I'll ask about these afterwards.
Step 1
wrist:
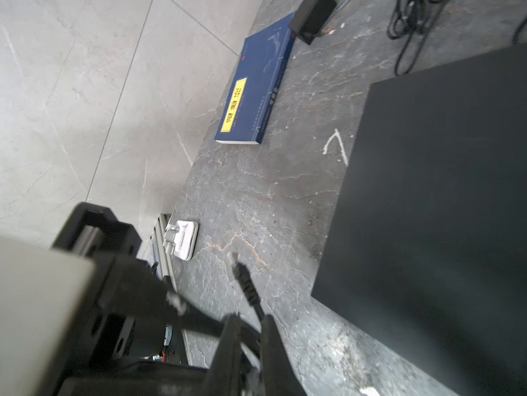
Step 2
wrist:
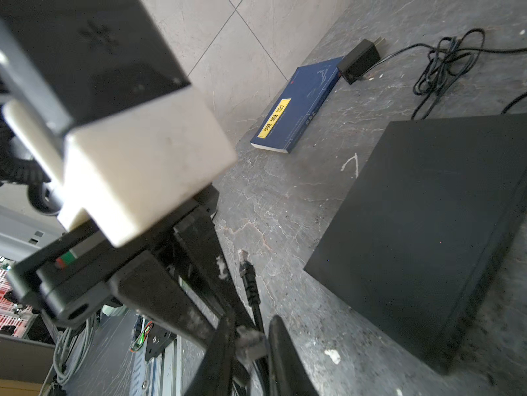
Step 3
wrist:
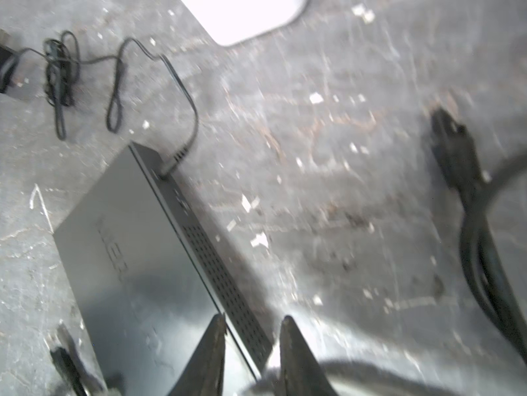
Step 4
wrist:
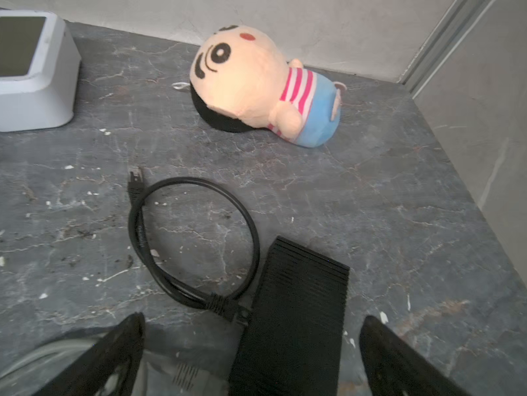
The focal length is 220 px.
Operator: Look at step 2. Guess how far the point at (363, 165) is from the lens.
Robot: 25.3 centimeters
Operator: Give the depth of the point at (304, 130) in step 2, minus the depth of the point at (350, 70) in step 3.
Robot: 23.8 centimeters
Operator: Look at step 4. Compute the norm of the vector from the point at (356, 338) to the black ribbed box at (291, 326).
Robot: 6.8 centimeters
